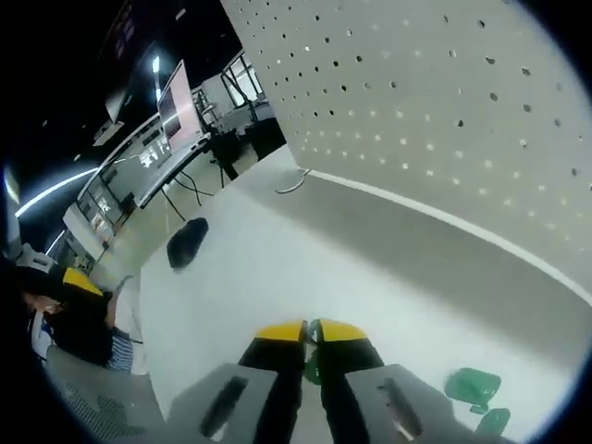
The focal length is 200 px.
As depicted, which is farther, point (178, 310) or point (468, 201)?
point (178, 310)

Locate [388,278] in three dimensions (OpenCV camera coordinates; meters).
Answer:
(0.066, 0.043, 0.149)

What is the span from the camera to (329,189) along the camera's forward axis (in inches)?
10.33

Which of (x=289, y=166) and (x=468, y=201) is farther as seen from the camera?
(x=289, y=166)

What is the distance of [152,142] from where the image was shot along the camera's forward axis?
4.081 meters

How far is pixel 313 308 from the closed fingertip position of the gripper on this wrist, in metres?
0.031

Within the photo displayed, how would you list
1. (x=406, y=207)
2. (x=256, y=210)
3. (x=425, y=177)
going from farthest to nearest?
(x=256, y=210) → (x=406, y=207) → (x=425, y=177)

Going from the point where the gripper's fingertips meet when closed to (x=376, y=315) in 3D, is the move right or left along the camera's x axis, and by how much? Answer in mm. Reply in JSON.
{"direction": "right", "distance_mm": 40}

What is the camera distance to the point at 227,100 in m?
4.676

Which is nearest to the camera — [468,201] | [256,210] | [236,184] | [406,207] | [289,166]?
[468,201]

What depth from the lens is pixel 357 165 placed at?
0.696 ft

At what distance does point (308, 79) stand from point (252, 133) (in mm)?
2434

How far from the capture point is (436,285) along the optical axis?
0.128m

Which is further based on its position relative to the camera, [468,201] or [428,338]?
[468,201]

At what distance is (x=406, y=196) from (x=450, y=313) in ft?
0.411

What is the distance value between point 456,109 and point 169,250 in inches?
15.38

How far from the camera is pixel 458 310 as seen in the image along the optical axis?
10.6 centimetres

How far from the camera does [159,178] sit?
1.249 feet

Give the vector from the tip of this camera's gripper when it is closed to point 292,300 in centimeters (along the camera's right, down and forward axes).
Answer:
(-2.5, 1.0, 3.9)

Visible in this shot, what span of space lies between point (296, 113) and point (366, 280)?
0.210 metres

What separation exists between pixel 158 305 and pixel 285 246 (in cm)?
22.8

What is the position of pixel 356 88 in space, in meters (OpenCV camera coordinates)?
(0.042, -0.122, 0.136)

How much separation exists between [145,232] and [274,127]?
10.156ft

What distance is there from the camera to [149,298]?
238mm

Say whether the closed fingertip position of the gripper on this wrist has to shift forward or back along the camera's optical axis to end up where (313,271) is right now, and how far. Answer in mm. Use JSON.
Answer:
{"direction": "forward", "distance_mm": 54}

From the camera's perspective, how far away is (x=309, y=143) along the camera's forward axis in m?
0.249

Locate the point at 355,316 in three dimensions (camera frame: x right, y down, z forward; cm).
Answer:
(3.7, 6.9, 13.7)
